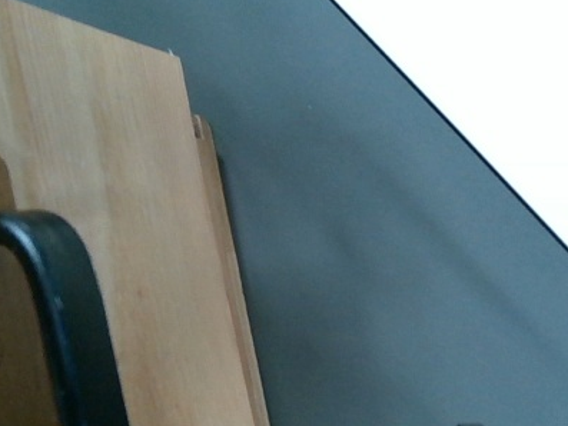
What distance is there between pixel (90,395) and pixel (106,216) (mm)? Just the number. 84
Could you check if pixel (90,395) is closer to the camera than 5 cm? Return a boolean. false
